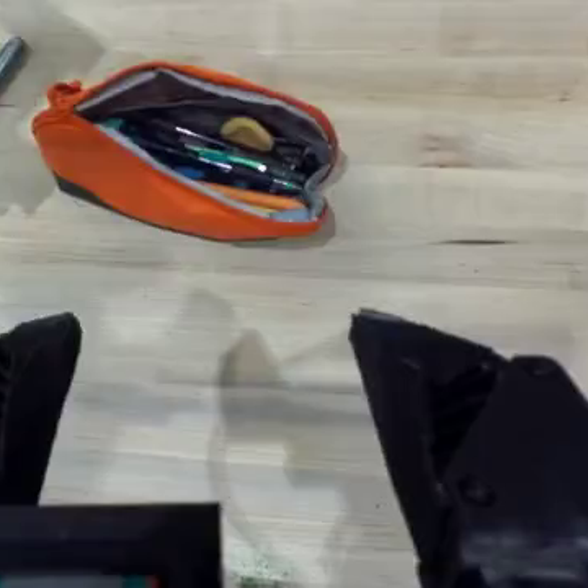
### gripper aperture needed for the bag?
11.4 cm

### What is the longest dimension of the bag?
20.6 cm

